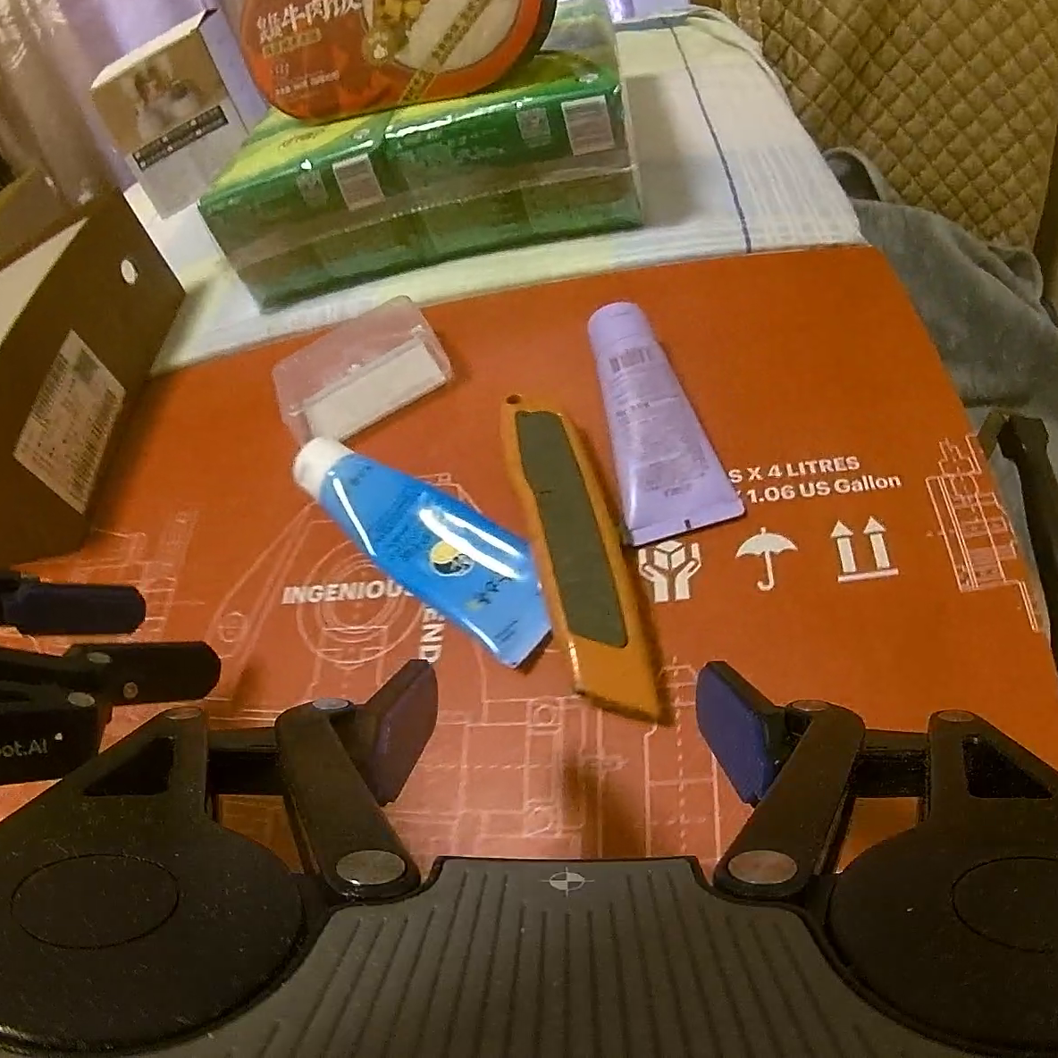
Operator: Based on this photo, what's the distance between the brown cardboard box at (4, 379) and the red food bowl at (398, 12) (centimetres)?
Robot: 30.0
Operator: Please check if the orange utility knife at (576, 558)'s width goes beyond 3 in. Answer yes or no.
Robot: no
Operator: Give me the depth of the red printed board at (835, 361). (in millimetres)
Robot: 285
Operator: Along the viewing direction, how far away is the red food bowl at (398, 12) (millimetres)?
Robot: 287
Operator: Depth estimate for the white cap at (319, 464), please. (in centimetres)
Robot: 27.7
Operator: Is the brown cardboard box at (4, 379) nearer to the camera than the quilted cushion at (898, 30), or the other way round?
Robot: brown cardboard box
